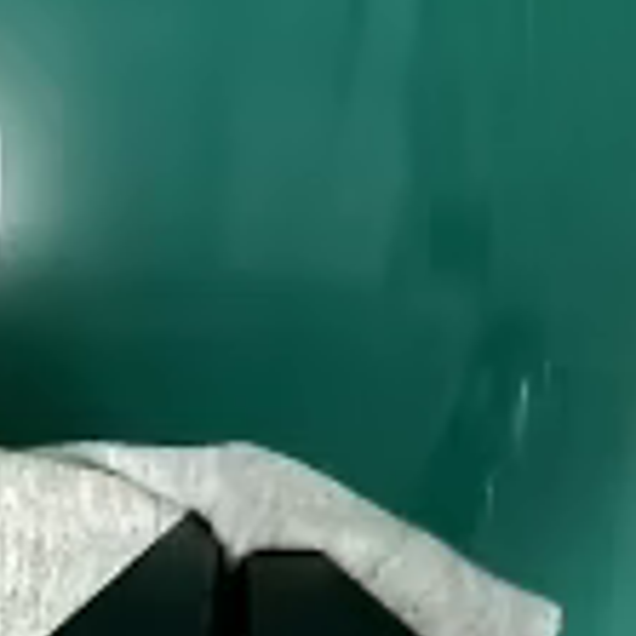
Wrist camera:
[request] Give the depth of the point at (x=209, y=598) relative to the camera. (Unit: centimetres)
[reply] 13.7
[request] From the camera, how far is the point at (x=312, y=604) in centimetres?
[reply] 13.2
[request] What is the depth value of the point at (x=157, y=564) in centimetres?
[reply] 14.2
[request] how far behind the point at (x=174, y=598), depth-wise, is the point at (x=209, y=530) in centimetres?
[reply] 2.2
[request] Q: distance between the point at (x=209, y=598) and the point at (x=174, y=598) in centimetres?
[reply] 0.5
